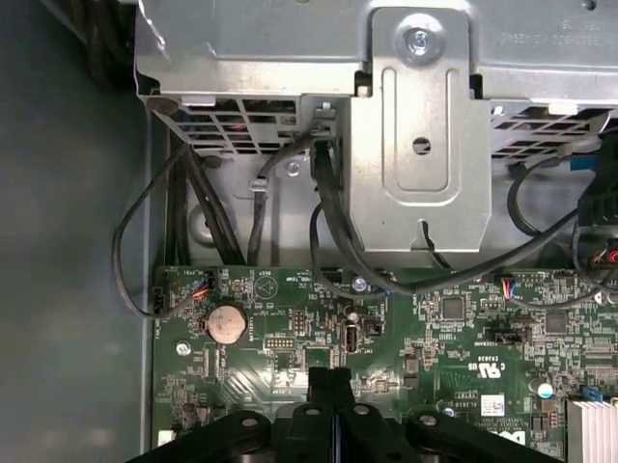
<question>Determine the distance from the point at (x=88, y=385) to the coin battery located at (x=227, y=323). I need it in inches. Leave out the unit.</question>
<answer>2.7</answer>
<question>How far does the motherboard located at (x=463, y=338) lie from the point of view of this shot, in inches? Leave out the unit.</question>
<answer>8.2</answer>
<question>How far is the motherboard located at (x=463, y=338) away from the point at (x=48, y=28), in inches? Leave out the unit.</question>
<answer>8.9</answer>
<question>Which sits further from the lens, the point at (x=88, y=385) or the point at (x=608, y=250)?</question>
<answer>point at (x=608, y=250)</answer>
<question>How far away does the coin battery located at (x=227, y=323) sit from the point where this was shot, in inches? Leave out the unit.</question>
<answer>7.9</answer>
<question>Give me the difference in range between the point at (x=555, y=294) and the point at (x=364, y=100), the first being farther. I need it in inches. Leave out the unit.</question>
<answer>3.2</answer>
